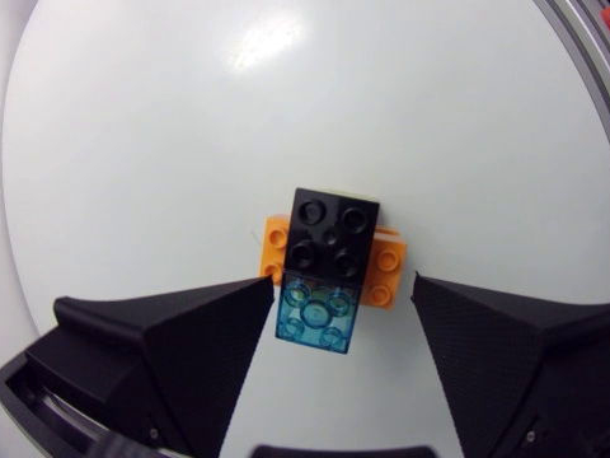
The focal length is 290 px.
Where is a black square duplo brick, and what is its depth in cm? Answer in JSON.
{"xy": [333, 220], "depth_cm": 10.7}
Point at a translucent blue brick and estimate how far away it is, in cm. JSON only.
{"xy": [317, 303], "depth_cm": 10.7}
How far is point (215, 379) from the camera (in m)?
0.07
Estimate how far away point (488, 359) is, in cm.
6.2
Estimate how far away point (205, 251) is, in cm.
21.0
